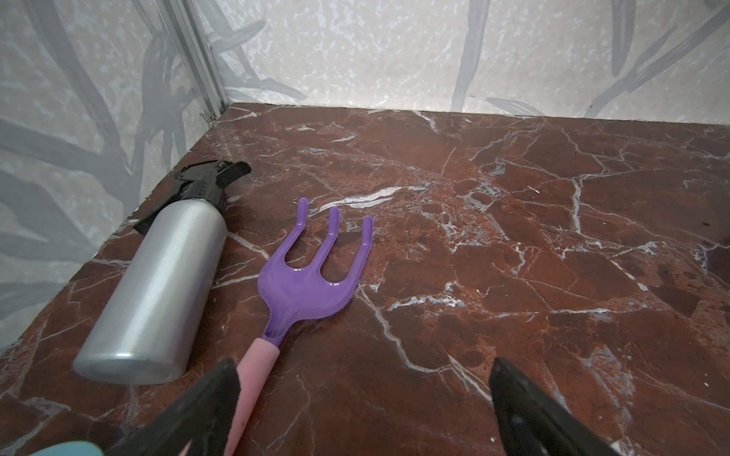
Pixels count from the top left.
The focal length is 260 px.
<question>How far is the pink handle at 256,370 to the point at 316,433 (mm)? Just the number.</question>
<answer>45</answer>
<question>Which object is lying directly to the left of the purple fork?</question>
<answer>The silver spray bottle</answer>
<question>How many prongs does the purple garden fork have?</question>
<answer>Three prongs</answer>
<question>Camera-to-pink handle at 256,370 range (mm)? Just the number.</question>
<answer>144</answer>
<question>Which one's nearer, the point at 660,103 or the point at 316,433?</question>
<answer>point at 316,433</answer>
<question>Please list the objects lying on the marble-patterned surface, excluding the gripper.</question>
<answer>A silver spray bottle, a purple fork with a pink handle, and a partly visible light teal object</answer>
